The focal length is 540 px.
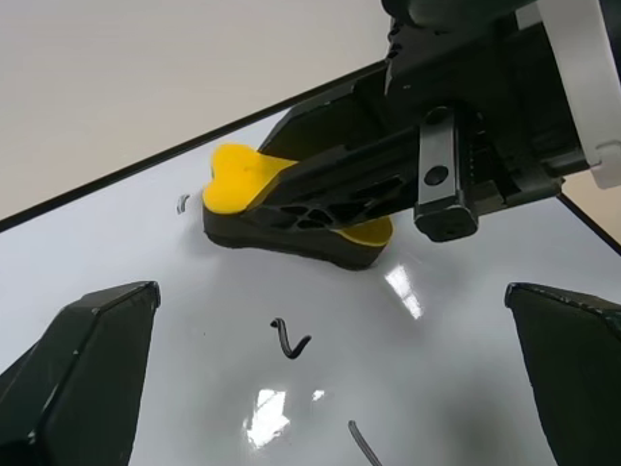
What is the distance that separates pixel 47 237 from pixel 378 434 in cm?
13.9

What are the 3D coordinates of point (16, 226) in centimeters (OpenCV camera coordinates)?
(-11.2, -0.3, 19.8)

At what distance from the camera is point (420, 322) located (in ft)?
0.65

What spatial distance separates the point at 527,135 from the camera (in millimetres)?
137

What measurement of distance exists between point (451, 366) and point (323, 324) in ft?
0.16

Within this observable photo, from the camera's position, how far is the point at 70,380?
0.07 meters

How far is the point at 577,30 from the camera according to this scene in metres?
0.11

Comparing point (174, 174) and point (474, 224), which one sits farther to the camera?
point (174, 174)

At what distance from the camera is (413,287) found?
0.20 metres

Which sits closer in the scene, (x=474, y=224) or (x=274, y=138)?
(x=474, y=224)

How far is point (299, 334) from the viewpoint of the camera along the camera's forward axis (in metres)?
0.18

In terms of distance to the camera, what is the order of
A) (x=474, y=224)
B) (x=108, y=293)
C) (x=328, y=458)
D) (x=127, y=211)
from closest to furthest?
(x=108, y=293), (x=474, y=224), (x=328, y=458), (x=127, y=211)

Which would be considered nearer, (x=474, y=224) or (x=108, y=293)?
(x=108, y=293)

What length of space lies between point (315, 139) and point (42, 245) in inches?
4.23

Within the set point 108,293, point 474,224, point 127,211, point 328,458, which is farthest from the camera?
point 127,211

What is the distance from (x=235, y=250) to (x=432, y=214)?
100 millimetres

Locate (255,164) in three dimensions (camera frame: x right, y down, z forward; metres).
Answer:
(-0.020, -0.025, 0.199)

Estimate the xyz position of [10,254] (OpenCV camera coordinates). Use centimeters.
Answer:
(-10.9, 0.8, 18.7)

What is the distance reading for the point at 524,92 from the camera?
12.8 cm

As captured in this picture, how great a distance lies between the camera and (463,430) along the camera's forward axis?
0.577 ft

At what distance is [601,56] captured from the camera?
11.1cm

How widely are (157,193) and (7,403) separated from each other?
16.3 cm

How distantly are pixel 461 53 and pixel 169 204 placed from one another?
0.433 ft
